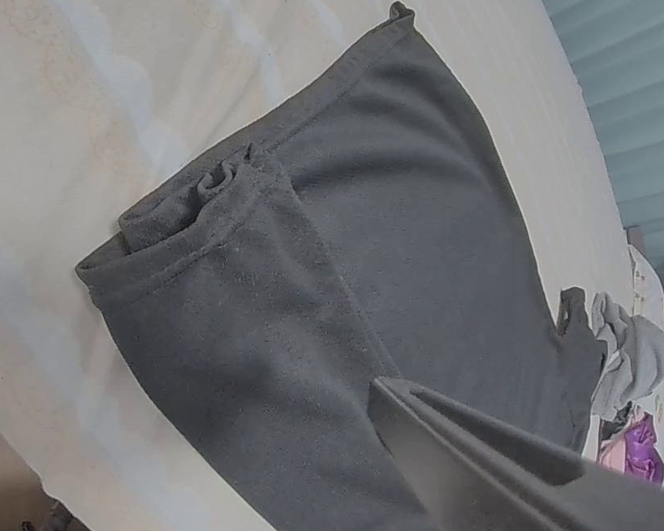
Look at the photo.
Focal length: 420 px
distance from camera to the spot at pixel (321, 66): 0.222 metres
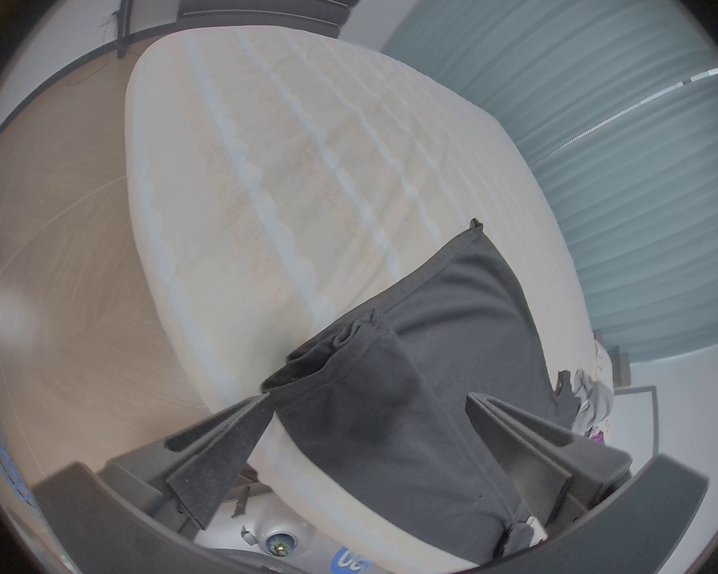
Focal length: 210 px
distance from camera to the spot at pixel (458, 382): 0.176 metres
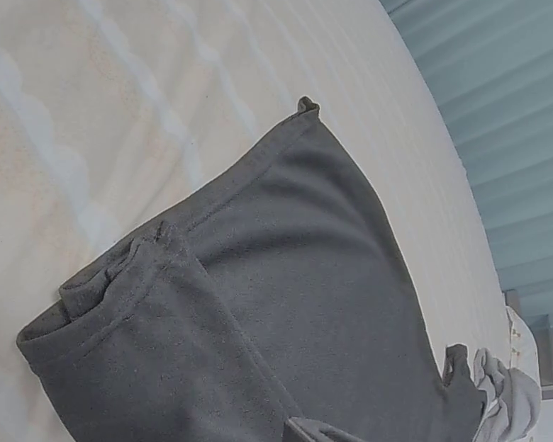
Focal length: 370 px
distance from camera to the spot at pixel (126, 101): 0.178 metres
